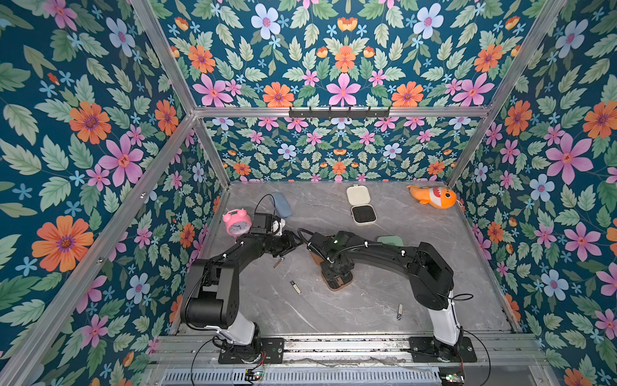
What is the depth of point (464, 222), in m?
1.125
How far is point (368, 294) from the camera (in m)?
0.873
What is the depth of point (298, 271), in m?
0.926
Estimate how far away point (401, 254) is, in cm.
53.1
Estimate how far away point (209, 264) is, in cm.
49.9
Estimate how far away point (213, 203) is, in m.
1.161
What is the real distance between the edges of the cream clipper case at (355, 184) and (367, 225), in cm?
23.0
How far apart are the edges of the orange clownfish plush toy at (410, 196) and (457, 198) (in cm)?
19.7
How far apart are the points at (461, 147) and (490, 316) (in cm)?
72.0
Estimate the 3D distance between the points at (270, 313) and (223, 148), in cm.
75.9
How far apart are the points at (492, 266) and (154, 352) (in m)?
1.288
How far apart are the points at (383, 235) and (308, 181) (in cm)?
48.4
